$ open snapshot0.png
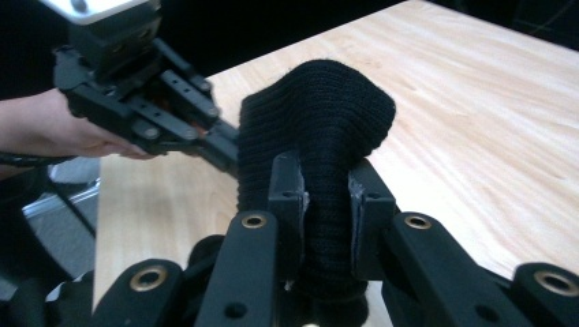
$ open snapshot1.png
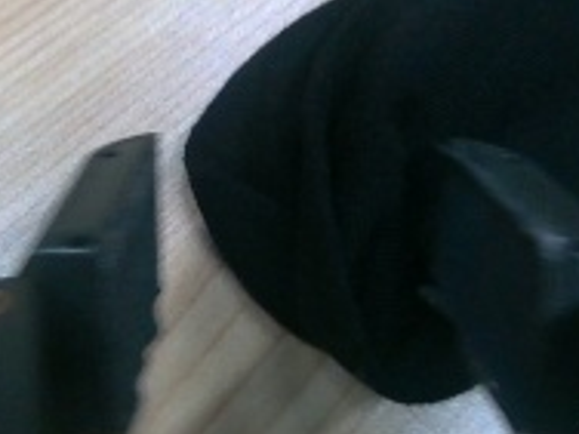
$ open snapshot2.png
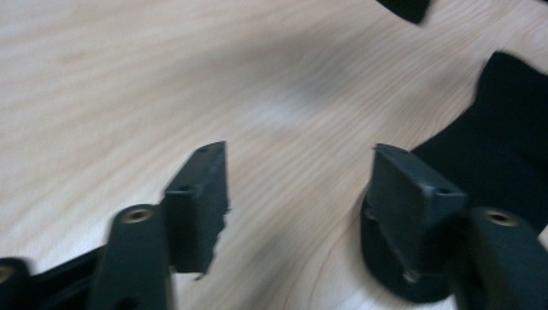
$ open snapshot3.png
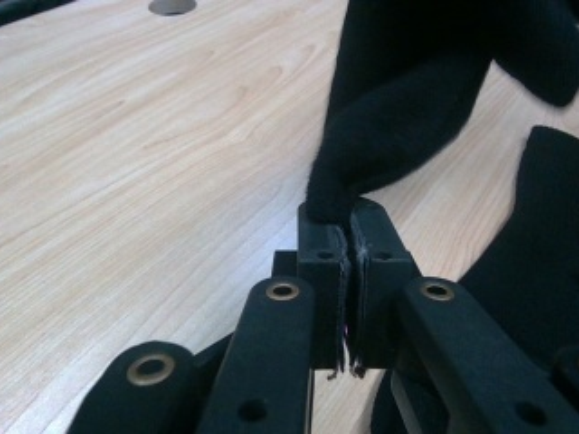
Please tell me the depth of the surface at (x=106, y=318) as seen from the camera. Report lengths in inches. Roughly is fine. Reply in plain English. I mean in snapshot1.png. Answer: Maybe 3 in.
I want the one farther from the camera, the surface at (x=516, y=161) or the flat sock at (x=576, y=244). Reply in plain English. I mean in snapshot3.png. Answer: Probably the surface at (x=516, y=161).
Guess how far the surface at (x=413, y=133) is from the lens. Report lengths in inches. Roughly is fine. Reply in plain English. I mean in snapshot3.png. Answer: 4 in from the camera.
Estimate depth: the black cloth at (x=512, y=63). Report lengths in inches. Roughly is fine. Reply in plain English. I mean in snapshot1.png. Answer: About 5 in.
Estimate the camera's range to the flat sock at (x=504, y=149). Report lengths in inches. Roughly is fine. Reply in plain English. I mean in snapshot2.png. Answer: Looks like 7 in.
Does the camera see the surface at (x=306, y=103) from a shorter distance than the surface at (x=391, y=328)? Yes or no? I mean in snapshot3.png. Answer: no
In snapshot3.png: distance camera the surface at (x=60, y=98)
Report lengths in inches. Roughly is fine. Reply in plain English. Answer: It's roughly 12 in from the lens.
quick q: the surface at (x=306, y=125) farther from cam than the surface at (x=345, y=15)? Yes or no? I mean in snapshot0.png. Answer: no
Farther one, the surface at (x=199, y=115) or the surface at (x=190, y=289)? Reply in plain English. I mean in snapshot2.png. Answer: It would be the surface at (x=199, y=115).
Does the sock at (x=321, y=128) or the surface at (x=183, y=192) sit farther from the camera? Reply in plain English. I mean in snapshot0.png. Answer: That would be the surface at (x=183, y=192).
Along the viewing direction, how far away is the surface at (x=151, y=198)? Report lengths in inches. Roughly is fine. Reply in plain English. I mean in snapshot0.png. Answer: Around 13 in.
